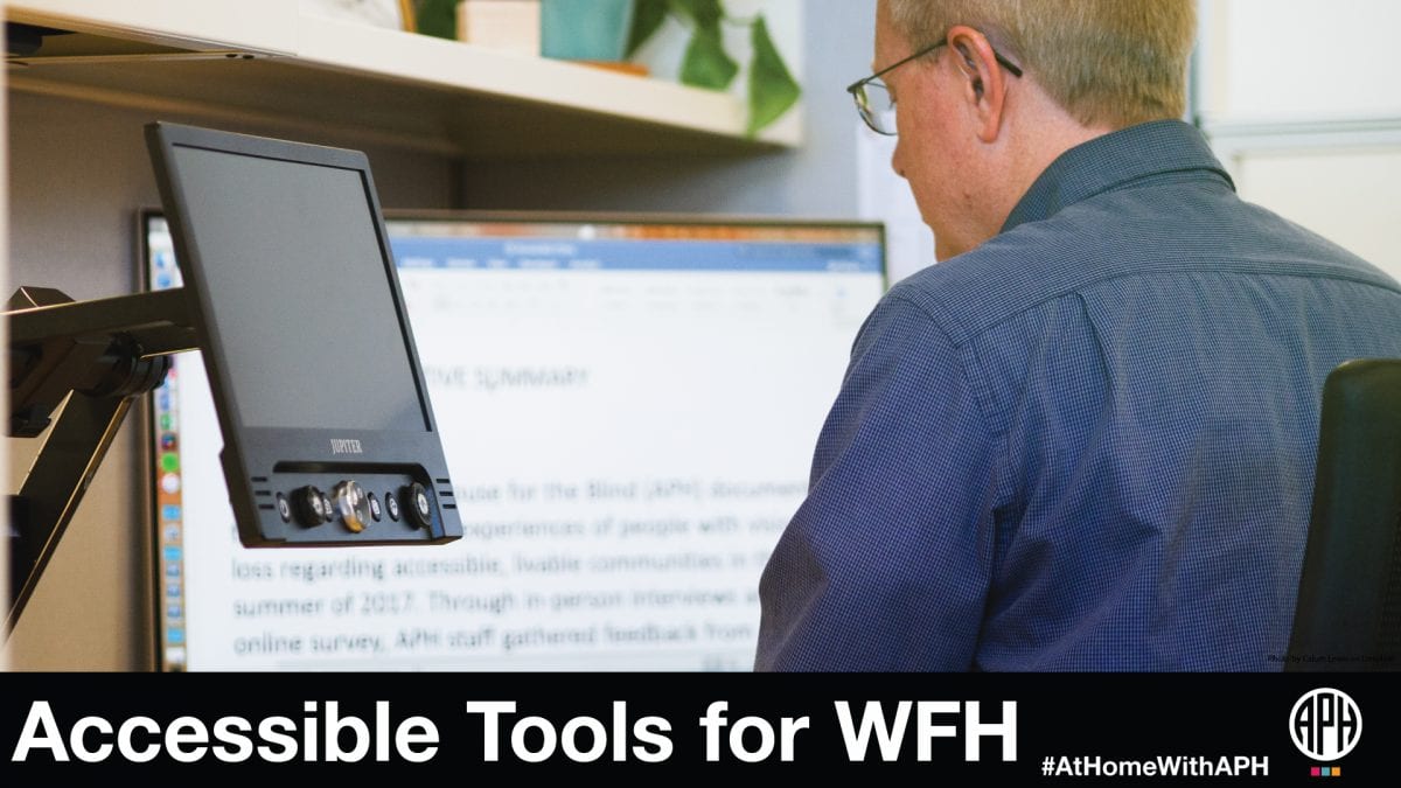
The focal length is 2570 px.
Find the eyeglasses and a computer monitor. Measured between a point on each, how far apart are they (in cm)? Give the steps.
Eyeglasses: at (882, 97), depth ≈ 195.6 cm
Computer monitor: at (545, 447), depth ≈ 190.9 cm
Gap in the image plane ≈ 36.8 cm
Depth gap = 195.6 - 190.9 = 4.7 cm
Distance = √(gap in the image plane² + depth gap²) = √(36.8² + 4.7²) = 37.1 cm
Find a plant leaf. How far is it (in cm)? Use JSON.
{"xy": [768, 81], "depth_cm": 203.5}
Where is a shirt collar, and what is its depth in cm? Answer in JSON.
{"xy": [1116, 166], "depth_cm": 153.0}
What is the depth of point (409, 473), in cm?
131.0
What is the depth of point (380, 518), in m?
1.277
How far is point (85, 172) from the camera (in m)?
1.781
